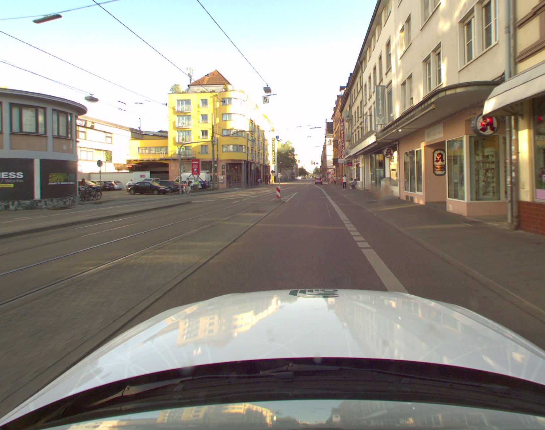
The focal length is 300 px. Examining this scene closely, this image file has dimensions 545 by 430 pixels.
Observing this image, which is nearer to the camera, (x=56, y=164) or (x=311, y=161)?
(x=56, y=164)

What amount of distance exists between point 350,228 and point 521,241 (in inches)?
165

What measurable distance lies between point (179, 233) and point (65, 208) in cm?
1453

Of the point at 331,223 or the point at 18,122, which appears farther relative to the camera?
the point at 18,122

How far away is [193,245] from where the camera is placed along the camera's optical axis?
717 centimetres

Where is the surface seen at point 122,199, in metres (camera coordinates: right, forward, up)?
(-12.34, 27.11, 1.48)

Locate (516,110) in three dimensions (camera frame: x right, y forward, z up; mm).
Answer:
(5825, 6201, 2427)

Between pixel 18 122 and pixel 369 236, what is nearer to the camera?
pixel 369 236

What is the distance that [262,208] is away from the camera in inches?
582

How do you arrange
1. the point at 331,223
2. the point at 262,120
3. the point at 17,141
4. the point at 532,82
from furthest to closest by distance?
1. the point at 262,120
2. the point at 17,141
3. the point at 331,223
4. the point at 532,82

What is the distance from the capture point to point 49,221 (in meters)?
13.4

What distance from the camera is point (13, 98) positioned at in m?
18.0

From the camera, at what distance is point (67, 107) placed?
20.3 metres

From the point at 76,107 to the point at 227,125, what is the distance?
33.1 meters

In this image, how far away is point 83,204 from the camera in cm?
2228

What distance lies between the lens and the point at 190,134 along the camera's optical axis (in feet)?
176

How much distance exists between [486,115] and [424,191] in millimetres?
6993

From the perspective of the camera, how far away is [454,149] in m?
9.83

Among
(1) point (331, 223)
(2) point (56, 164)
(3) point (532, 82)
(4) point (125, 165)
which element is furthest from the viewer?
(4) point (125, 165)

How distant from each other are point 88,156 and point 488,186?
2074 inches

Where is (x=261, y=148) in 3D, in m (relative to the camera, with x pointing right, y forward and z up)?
(-2.24, 70.73, 15.71)

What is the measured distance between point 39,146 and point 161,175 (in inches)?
1493

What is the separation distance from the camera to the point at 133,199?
27.8 metres
